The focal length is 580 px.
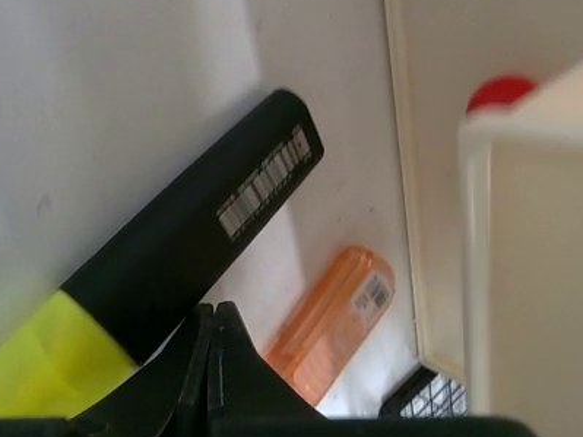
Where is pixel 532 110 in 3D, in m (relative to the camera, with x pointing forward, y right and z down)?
(0.066, 0.026, -0.012)

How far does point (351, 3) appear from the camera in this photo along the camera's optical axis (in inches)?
6.33

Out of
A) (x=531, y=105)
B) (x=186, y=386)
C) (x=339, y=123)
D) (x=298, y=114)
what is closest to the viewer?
(x=531, y=105)

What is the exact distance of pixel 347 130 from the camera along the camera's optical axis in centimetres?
17.3

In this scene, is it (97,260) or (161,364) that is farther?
(97,260)

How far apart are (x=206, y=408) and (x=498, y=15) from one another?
12.0 cm

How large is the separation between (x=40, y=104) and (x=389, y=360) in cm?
16.4

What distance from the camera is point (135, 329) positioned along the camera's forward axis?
0.403 feet

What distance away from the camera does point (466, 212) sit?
71 mm

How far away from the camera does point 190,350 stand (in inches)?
4.17

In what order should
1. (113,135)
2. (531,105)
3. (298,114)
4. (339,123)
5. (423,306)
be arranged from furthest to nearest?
1. (423,306)
2. (339,123)
3. (298,114)
4. (113,135)
5. (531,105)

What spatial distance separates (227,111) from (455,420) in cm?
11.6

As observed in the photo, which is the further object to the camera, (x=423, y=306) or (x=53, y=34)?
(x=423, y=306)

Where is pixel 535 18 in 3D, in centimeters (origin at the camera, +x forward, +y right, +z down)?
(14.3, 5.7, -4.7)

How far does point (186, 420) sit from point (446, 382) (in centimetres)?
20.2

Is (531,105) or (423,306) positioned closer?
(531,105)

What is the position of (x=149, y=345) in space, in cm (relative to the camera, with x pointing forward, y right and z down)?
(12.6, -3.2, 2.9)

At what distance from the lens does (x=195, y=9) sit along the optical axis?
128 mm

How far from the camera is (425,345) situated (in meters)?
0.23

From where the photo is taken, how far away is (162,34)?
0.405 ft

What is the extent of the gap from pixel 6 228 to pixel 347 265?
0.334 feet

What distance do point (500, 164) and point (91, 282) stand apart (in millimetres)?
85

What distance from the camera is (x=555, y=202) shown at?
6.4cm
